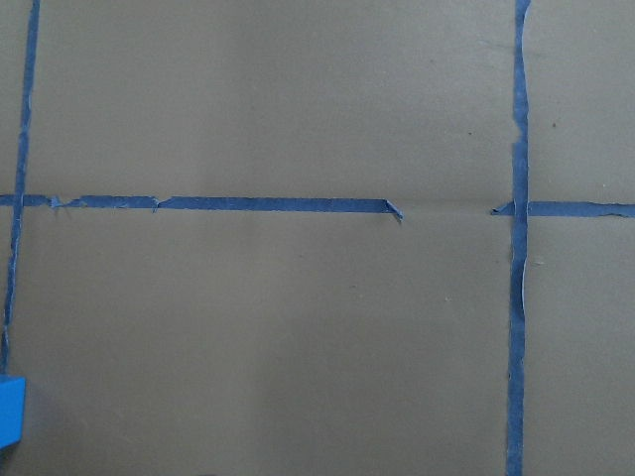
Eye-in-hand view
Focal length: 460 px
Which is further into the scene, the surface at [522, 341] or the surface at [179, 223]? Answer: surface at [179, 223]
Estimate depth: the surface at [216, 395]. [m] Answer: 0.34
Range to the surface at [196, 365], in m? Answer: 0.34
